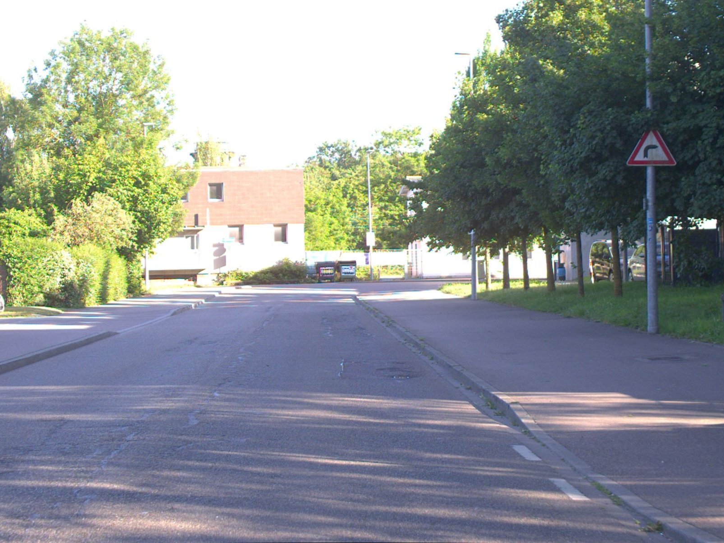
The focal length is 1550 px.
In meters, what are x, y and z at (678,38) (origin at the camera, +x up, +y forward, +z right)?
(3.85, 25.82, 5.26)

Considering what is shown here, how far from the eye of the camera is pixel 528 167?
37.2 metres

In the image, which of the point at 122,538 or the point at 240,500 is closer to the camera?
the point at 122,538

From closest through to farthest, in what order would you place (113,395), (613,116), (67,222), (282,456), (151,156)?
(282,456), (113,395), (613,116), (67,222), (151,156)

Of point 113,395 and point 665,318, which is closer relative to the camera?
point 113,395

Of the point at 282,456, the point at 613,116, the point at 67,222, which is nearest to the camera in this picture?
the point at 282,456

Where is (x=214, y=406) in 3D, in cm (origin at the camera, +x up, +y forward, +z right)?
(-129, 1483, -141)

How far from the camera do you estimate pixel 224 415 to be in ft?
45.8

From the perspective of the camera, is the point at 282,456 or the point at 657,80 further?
the point at 657,80

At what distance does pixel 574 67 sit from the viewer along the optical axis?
2873 centimetres

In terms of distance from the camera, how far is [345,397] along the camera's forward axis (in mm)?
15993

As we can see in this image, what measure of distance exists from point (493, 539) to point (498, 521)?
1.99 ft

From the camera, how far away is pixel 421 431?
12980 mm

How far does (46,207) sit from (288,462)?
5655cm

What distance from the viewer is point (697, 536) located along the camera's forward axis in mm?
7870

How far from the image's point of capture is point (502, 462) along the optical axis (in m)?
11.2

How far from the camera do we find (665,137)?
87.0ft

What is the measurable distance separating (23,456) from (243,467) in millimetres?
1858

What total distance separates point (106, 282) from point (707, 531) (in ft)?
170

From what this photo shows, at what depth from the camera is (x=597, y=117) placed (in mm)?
26934

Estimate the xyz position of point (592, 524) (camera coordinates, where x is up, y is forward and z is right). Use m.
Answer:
(-1.39, 8.61, 1.27)

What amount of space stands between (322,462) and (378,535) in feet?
9.26

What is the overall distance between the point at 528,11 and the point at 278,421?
25.0 metres
